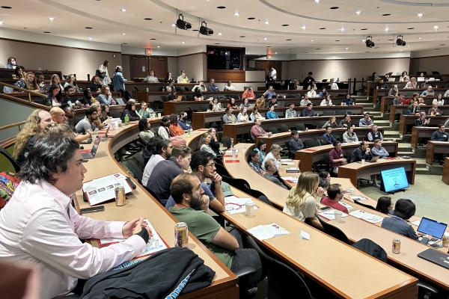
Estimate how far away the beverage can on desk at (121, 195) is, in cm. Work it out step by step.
Edges: (119, 183), (121, 206)
Physical size ≈ 17.0 cm
Size in pixels = √((121 - 119)² + (206 - 183)²) = 23 px
Focal length ≈ 330 px
Distance from the camera = focal length · physical size / size in pixels = 330 · 17.0 / 23 = 243.9 cm
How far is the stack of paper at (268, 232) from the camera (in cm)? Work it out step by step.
Edges: (247, 230), (289, 233)
Physical size ≈ 36.6 cm
Size in pixels = √((289 - 247)² + (233 - 230)²) = 42 px
Distance from the camera = focal length · physical size / size in pixels = 330 · 36.6 / 42 = 287.6 cm
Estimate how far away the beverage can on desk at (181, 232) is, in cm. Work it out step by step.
Edges: (181, 222), (181, 247)
Physical size ≈ 14.2 cm
Size in pixels = 247 - 222 = 25 px
Distance from the camera = focal length · physical size / size in pixels = 330 · 14.2 / 25 = 187.4 cm
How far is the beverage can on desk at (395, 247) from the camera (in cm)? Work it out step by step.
Edges: (396, 238), (395, 254)
Physical size ≈ 14.8 cm
Size in pixels = √((396 - 395)² + (254 - 238)²) = 16 px
Distance from the camera = focal length · physical size / size in pixels = 330 · 14.8 / 16 = 305.2 cm
